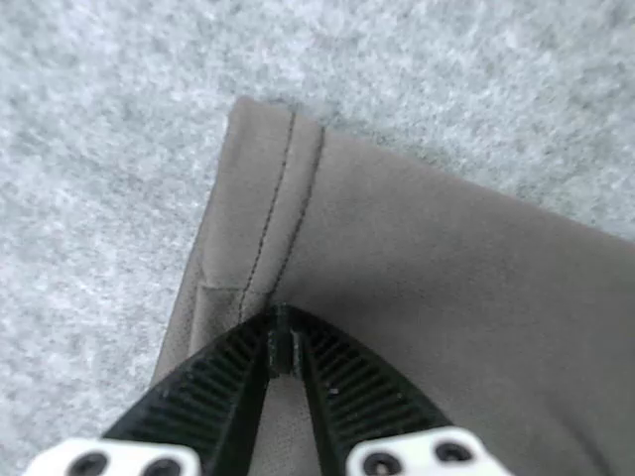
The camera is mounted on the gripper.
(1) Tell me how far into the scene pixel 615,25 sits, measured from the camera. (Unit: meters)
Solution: 0.101 meters
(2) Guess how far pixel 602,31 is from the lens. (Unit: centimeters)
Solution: 10.2 centimeters
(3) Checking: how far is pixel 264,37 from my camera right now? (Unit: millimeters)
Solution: 102 millimeters
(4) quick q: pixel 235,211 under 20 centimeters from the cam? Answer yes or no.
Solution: yes
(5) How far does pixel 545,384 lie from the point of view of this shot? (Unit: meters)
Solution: 0.129 meters
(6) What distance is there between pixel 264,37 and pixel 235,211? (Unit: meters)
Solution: 0.041 meters
